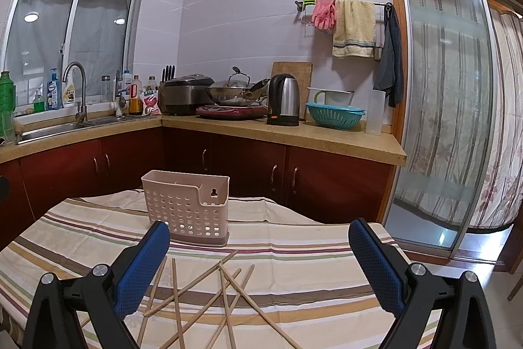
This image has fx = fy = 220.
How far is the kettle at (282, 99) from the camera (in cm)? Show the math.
Actual span ≈ 14.0 cm
Endpoints: (268, 99), (299, 100)
Apparent span = √((299 - 268)² + (100 - 99)²) = 31 px
Distance from the camera = focal length × actual span / apparent span = 220 × 14.0 / 31 = 99.4 cm
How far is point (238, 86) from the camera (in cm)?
108.6
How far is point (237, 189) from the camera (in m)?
0.948
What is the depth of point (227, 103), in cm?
113.0
